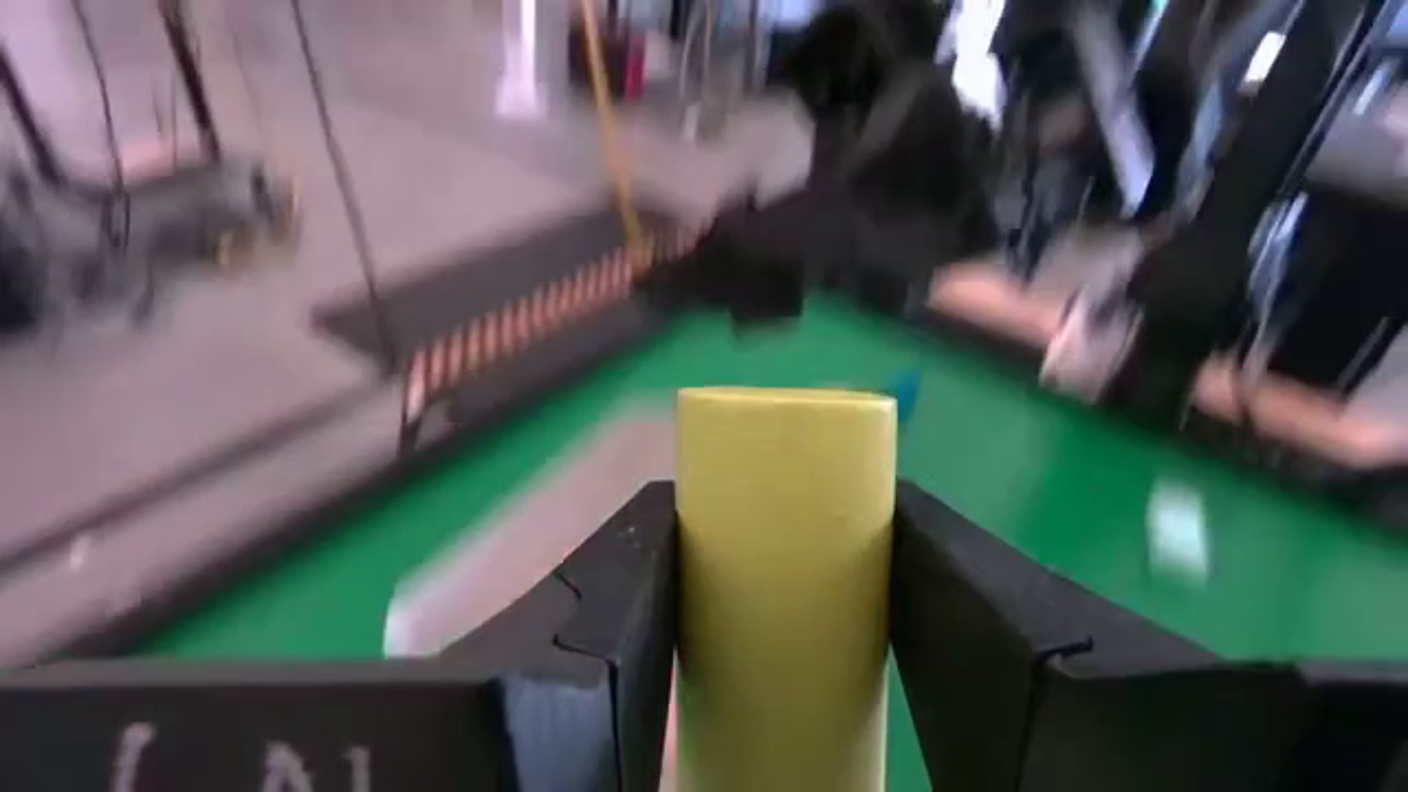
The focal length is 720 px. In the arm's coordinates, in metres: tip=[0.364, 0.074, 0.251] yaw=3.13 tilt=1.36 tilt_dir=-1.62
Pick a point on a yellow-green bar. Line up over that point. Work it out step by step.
Yellow-green bar: at (786, 559)
Going straight down, the gripper lands: below the picture
Gap right in the picture ≈ -0.003 m
Gap up in the picture ≈ -0.020 m, after correcting for the viewing angle (in raw pixels, the point is above the landing spot)
Picture right, in the arm's axes = (cos(yaw), sin(yaw)) = (cos(3.13), sin(3.13)) = (-1.000, 0.012)
Picture up, in the arm's axes = (-sin(yaw), cos(yaw)) = (-0.012, -1.000)
Move = gap right · picture right + gap up · picture up = -0.003 · (-1.000, 0.012) + (-0.020) · (-0.012, -1.000) = (0.003, 0.020) m
Goal = tip + move = (0.364, 0.074) + (0.003, 0.020) = (0.367, 0.094) m
Distance to move = √(0.003² + 0.020²) = 0.02022 m
Already lined up (within 0.02 m)? 0.02022 ≥ 0.02, so no
